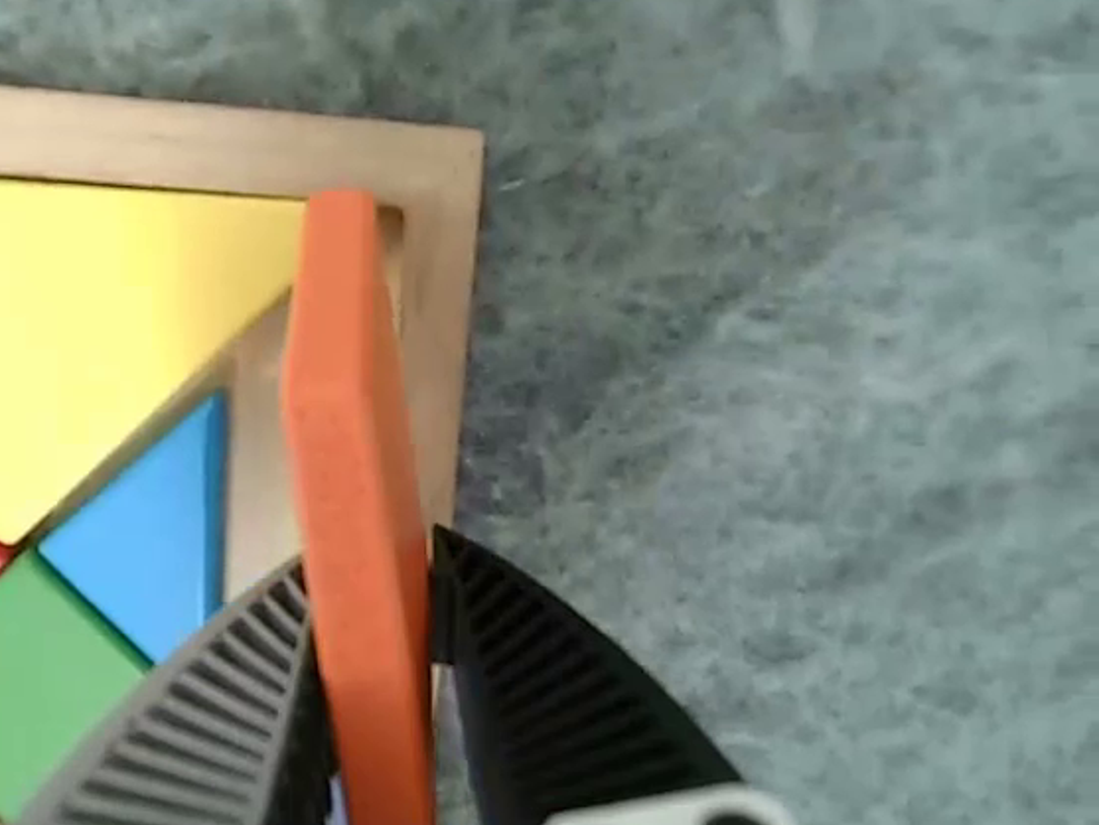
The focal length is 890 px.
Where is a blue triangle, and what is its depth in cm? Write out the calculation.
Position in the image: (141, 547)
Edge pixels: (127, 468), (219, 574)
Size in pixels = √((219 − 127)² + (574 − 468)²) = 140 px
Real size ≈ 2.1 cm
Distance = focal length × real size ÷ size in pixels = 890 × 2.1 ÷ 140 = 13.3 cm
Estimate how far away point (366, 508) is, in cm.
8.7
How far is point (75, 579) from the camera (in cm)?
12.8
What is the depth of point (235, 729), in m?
0.089
